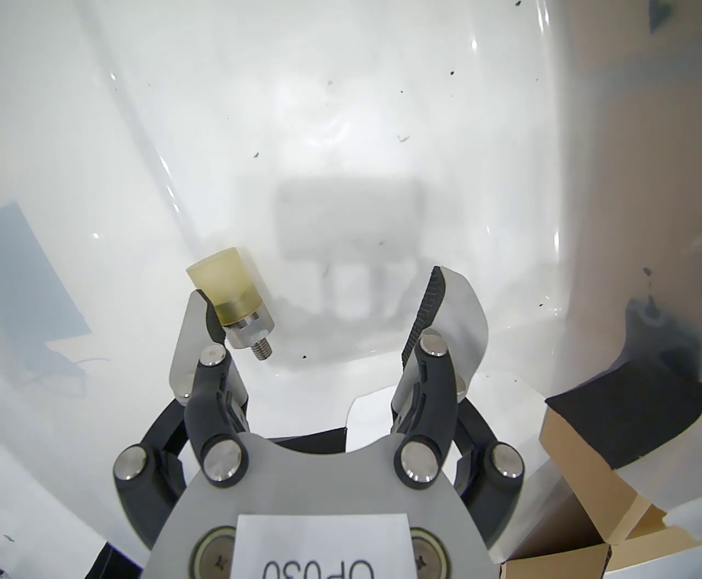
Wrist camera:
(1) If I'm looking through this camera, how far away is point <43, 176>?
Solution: Estimated at 131 mm.
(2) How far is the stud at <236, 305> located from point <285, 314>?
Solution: Around 33 mm.
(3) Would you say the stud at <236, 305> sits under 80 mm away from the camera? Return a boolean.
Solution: false
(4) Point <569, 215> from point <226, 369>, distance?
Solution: Estimated: 156 mm.
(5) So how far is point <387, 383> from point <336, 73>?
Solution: Around 159 mm.
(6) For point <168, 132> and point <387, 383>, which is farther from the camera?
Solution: Point <387, 383> is the farther one.
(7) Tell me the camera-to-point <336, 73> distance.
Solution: 101 mm or so.
